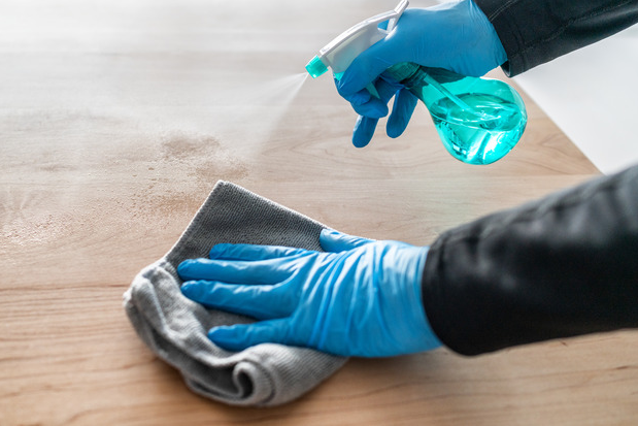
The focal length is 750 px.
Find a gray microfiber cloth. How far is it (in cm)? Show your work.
Location: (194, 320)
Opposite edges: (216, 184), (239, 404)
Span in the image = √((239 - 216)² + (404 - 184)²) = 221 px
Real span ≈ 17.2 cm
Distance = focal length · real span / span in the image = 750 · 17.2 / 221 = 58.4 cm
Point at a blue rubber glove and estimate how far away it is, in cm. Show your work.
Location: (316, 296)
Opposite edges: (182, 284), (422, 304)
Span in the image = √((422 - 182)² + (304 - 284)²) = 241 px
Real span ≈ 19.4 cm
Distance = focal length · real span / span in the image = 750 · 19.4 / 241 = 60.4 cm
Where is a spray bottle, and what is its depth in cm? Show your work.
Location: (441, 92)
Opposite edges: (334, 38), (517, 139)
Span in the image = √((517 - 334)² + (139 - 38)²) = 209 px
Real span ≈ 19.6 cm
Distance = focal length · real span / span in the image = 750 · 19.6 / 209 = 70.3 cm
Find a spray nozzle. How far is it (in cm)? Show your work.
Location: (354, 42)
Opposite edges: (309, 73), (407, 4)
Span in the image = √((407 - 309)² + (73 - 4)²) = 120 px
Real span ≈ 11.1 cm
Distance = focal length · real span / span in the image = 750 · 11.1 / 120 = 69.4 cm
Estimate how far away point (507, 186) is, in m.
0.792
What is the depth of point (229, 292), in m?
0.610
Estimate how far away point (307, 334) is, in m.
0.588
